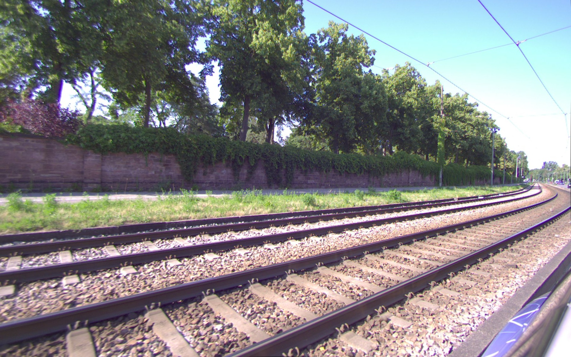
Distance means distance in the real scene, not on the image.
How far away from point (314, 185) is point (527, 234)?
14777mm

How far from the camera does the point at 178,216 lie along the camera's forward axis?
742 cm

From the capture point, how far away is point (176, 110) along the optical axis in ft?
144

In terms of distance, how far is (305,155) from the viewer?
20890 mm

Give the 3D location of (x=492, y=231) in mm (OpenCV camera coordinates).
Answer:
(6012, 1540, 8409)

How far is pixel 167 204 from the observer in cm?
860

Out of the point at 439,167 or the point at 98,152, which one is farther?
the point at 439,167

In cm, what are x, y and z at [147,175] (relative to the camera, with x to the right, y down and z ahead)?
(-635, 3, 1400)

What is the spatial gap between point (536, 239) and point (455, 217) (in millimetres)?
3669

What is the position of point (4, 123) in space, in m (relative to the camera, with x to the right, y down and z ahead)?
(-10.28, -1.84, 10.95)

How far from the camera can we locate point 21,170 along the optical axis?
1097cm

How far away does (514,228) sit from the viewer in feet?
28.9

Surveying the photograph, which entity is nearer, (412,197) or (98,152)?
(98,152)

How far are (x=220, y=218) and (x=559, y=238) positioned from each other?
8.55m

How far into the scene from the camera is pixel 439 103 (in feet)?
145

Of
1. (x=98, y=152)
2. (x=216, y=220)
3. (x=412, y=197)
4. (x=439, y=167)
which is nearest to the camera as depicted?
(x=216, y=220)

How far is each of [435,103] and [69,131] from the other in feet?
151

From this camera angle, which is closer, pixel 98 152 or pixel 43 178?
pixel 43 178

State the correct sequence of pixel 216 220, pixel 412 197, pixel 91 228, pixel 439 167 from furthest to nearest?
pixel 439 167, pixel 412 197, pixel 216 220, pixel 91 228

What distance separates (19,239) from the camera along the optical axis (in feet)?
17.4

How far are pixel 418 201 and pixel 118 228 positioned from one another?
13856 millimetres

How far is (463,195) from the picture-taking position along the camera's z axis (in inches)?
804

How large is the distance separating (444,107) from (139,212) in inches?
1851
